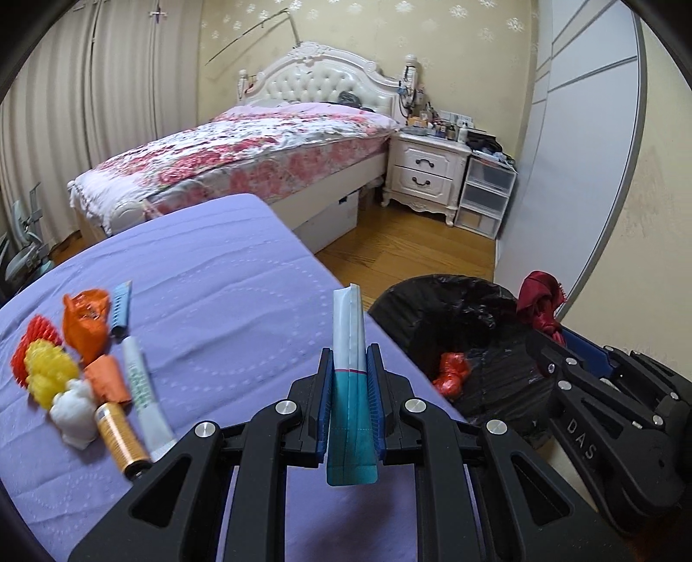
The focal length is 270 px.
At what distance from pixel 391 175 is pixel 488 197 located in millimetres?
679

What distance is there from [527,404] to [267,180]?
0.917 m

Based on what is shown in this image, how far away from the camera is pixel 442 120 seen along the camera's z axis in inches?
62.39

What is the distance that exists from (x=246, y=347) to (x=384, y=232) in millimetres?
1479

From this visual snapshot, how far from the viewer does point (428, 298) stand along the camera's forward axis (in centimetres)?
36.0

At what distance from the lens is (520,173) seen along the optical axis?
1.284 meters

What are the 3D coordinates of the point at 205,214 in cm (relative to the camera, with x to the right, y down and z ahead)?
(-21.1, -11.1, 33.6)

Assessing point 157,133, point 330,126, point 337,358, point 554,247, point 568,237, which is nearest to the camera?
point 337,358

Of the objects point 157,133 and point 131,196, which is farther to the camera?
point 157,133

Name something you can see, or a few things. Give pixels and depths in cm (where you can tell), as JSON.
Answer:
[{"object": "white nightstand", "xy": [426, 172], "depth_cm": 155.6}, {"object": "tube", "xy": [141, 384], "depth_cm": 12.8}, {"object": "gold cylinder", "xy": [118, 437]}, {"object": "teal-and-white flat packet", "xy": [349, 346], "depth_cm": 11.3}, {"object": "grey door", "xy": [575, 151]}, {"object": "floral cover", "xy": [242, 146], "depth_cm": 71.9}]

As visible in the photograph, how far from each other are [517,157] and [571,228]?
1.505 meters

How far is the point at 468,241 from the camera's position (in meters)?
1.584

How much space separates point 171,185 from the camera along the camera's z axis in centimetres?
52.1

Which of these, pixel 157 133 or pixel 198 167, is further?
pixel 157 133

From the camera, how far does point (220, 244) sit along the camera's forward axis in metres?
0.273

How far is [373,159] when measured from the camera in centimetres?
147.7

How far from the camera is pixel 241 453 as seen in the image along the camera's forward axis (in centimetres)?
6.1

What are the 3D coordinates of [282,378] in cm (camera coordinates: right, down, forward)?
(-4.3, 5.7, 16.0)
